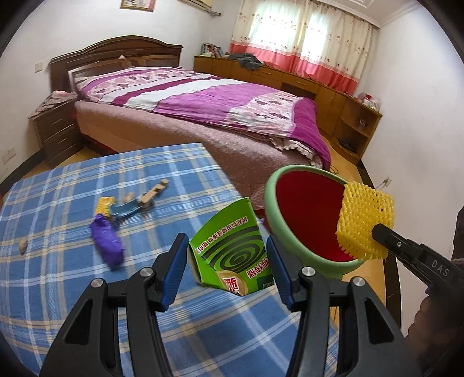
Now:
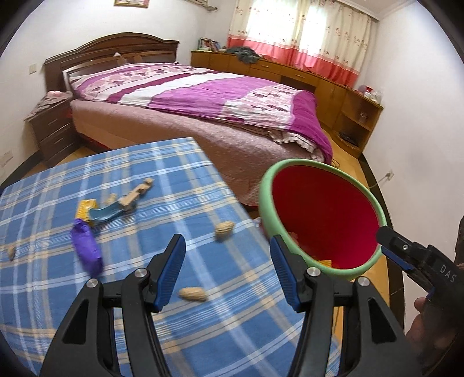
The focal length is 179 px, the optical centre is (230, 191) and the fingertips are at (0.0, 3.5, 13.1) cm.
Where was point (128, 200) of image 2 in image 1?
[147, 198]
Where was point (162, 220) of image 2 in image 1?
[179, 217]
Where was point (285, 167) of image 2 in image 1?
[286, 172]
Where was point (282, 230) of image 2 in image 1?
[287, 229]
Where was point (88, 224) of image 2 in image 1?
[108, 219]
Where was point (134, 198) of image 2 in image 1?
[152, 196]
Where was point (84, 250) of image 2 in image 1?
[107, 242]
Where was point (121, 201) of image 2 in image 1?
[140, 199]
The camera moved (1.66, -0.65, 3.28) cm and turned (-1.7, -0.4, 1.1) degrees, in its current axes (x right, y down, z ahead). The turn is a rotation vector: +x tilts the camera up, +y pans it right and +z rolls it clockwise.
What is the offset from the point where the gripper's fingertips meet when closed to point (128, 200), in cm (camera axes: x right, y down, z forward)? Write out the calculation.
Match in image 1: (147, 198)
Lens distortion: too large to triangulate
Depth by eye ≈ 21.2 cm
Right of the camera ≈ -13.7 cm
Down from the camera ≈ 1.2 cm
Offset = (right, down, depth) - fingertips = (-13.7, 1.2, 21.2) - (0.0, 3.5, 13.1) = (-13.7, -2.3, 8.1) cm
Between the fingers? no
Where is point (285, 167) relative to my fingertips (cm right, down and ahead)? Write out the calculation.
Match in image 1: (286, 172)
Lens distortion: small
Corrected for the turn = (286, 172) rotated by (1.7, 0.4, -1.1) degrees = (287, 165)
Parallax in x = 287 - 285 = 2 px, too small to triangulate
Depth by eye ≈ 31.5 cm
Right of the camera ≈ 10.1 cm
Down from the camera ≈ -4.5 cm
Offset = (right, down, depth) - fingertips = (10.1, -4.5, 31.5) - (0.0, 3.5, 13.1) = (10.1, -8.0, 18.4) cm
Between the fingers? no
